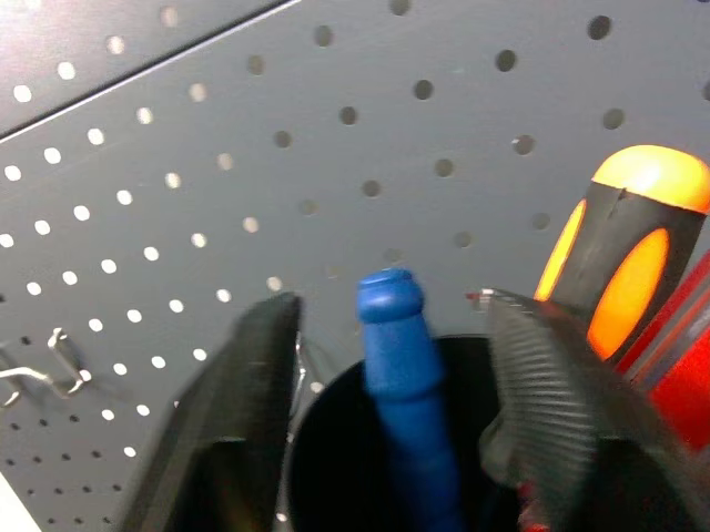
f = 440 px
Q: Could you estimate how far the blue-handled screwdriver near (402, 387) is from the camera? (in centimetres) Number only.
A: 10.0
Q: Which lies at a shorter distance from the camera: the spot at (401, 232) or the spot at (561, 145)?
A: spot at (561, 145)
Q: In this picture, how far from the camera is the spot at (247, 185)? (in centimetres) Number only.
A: 15.9
